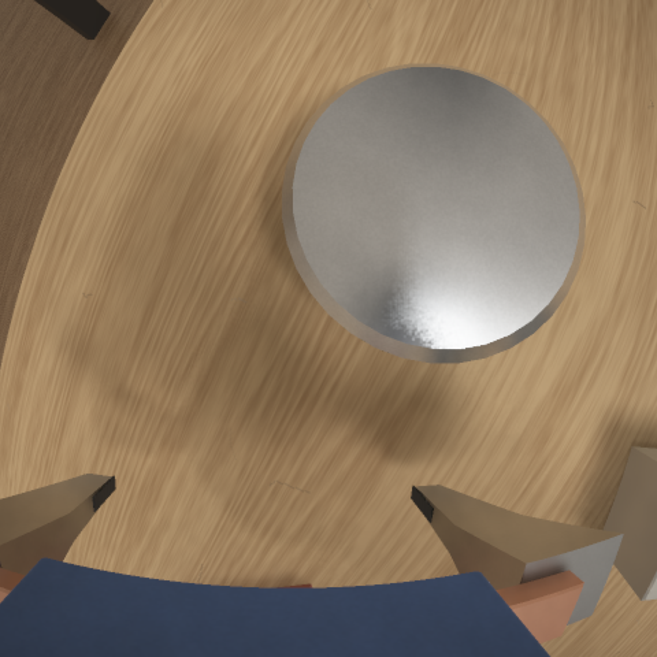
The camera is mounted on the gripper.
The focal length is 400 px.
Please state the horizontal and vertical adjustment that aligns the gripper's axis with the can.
Right 4.2 cm, then up 7.7 cm.

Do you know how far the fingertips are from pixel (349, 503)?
4.1 cm.

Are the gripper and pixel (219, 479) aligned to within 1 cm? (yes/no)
No.

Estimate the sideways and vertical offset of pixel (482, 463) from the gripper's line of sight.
Right 7.5 cm, then up 0.2 cm.

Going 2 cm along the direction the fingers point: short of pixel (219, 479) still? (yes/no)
Yes.

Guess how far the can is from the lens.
9.1 cm.

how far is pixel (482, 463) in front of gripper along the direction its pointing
0.9 cm.

